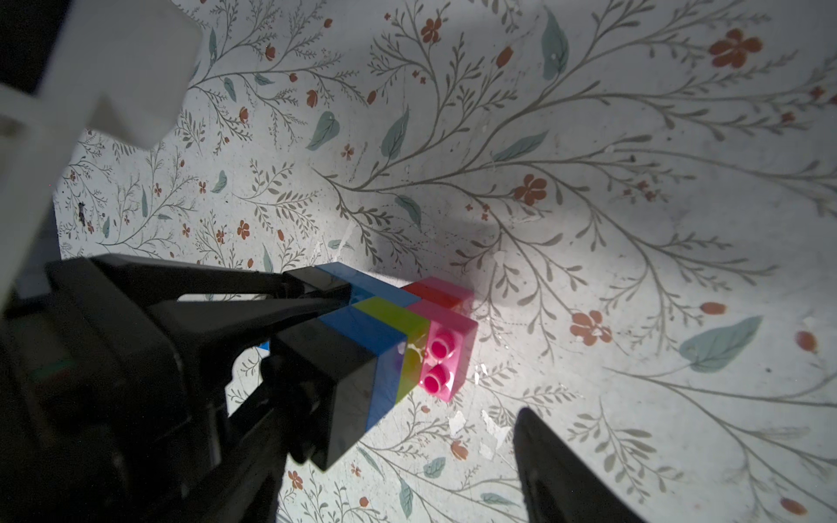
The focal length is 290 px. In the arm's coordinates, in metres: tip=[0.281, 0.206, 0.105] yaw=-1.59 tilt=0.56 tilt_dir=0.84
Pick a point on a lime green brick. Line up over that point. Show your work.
Lime green brick: at (411, 322)
Spot straight below the gripper: (443, 373)
Error right in the image ~ -0.011 m
Error up in the image ~ 0.022 m
Image right, in the arm's axes = (cos(yaw), sin(yaw)) = (cos(-1.59), sin(-1.59)) = (-0.019, -1.000)
Image up, in the arm's axes = (-sin(yaw), cos(yaw)) = (1.000, -0.019)
Move = error right * image right + error up * image up = -0.011 * (-0.019, -1.000) + 0.022 * (1.000, -0.019) = (0.022, 0.011) m
Goal = tip + move = (0.281, 0.206) + (0.022, 0.011) = (0.303, 0.217) m
Distance to move = sqrt(0.022**2 + 0.011**2) = 0.025 m
Lined up already (within 0.02 m)? 0.025 >= 0.02, so no
